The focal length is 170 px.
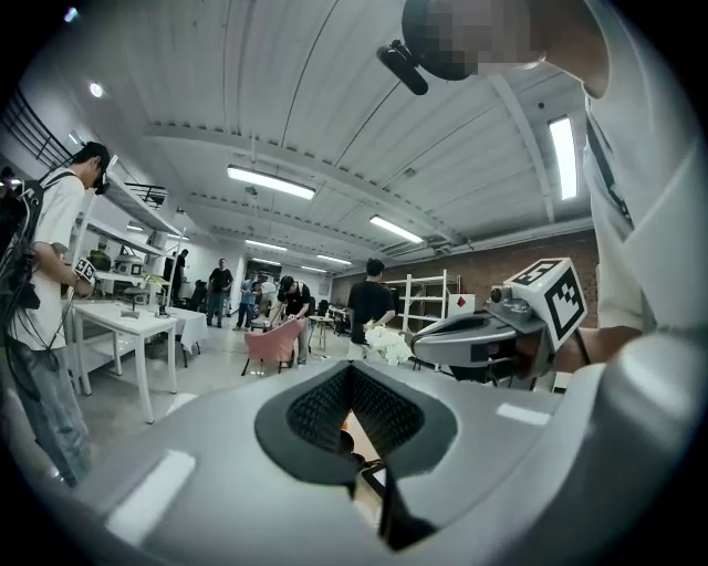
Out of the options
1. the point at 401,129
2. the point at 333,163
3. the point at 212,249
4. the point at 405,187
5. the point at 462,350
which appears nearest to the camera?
the point at 462,350

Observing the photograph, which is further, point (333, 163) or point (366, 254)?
point (366, 254)

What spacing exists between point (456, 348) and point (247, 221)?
519.4 centimetres

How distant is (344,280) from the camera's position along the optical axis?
6.118 meters

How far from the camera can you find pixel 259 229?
4.556m

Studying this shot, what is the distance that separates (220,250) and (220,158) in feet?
13.727

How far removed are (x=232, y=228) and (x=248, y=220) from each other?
109.6 cm

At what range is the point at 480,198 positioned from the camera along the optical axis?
6.945 feet

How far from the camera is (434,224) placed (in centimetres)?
303.9

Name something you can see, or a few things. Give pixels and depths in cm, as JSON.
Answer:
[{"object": "red diamond", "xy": [459, 302], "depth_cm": 286.8}]

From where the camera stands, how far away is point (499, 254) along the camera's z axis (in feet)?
9.219

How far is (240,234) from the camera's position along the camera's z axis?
4.822 m

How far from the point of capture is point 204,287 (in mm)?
2886

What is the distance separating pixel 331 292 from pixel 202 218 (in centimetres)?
475.9

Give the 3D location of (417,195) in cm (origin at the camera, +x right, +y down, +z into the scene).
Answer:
(109.5, -139.8, 245.6)

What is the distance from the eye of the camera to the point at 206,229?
4.201 metres

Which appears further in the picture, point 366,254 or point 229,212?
point 366,254

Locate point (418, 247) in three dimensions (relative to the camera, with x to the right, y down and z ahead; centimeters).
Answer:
(172.8, -84.5, 403.0)
